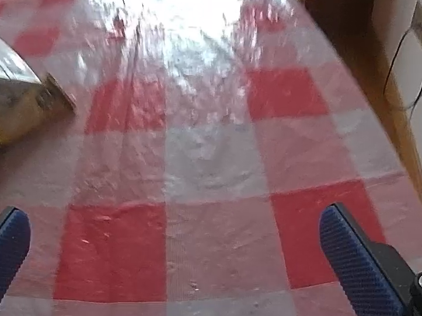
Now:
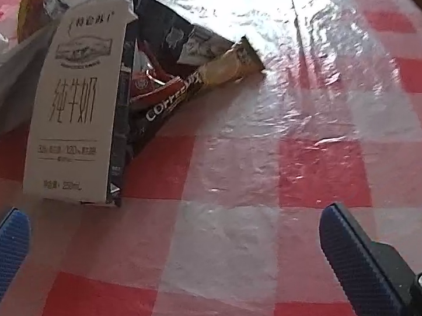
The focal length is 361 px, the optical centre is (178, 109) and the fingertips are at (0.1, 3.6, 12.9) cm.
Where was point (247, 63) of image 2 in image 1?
[50, 107]
